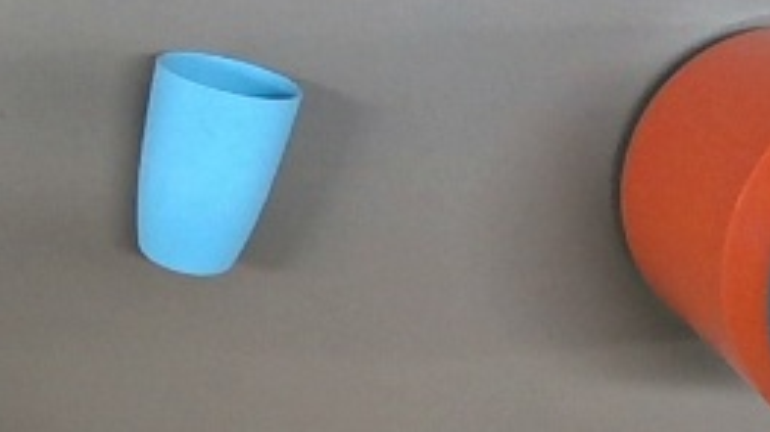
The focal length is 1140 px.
Operator: Pushed sideways the short way to the frame's border, which border does the light-blue cup hit, left or right?
Robot: Left
Operator: With pixel columns counted from the left edge, is the centre column minus the light-blue cup's column negative or positive?
Robot: Positive
